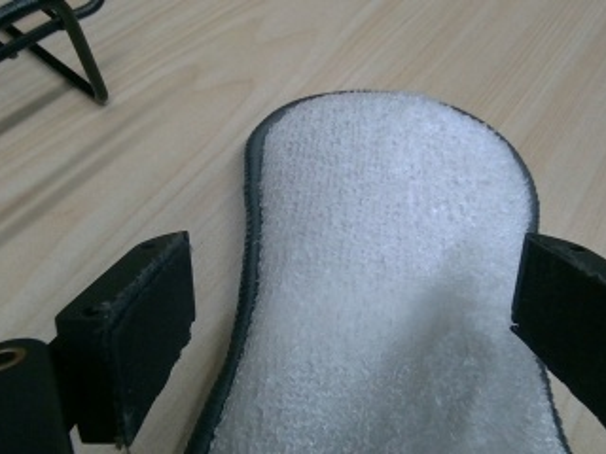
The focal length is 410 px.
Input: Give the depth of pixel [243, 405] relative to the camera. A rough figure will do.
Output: It's roughly 10 cm from the lens.
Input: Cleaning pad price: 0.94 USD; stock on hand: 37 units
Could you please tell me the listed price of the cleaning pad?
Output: The listed price is 0.94 USD.
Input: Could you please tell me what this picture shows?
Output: A white, fuzzy pad with dark edging lies on a light wood-grain surface between the two black fingers of a gripper.
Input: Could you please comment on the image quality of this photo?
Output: The photo is a little soft and grainy, but the main items are still easy to make out.
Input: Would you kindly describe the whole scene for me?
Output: A soft white pad with a dark trimmed edge and a narrowed middle rests on a pale wood-grain surface. The black fingers of a gripper reach in from the left and right sides. Part of a dark wire frame is visible in the upper left corner.
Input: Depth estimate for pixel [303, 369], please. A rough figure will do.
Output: About 10 cm from the camera.
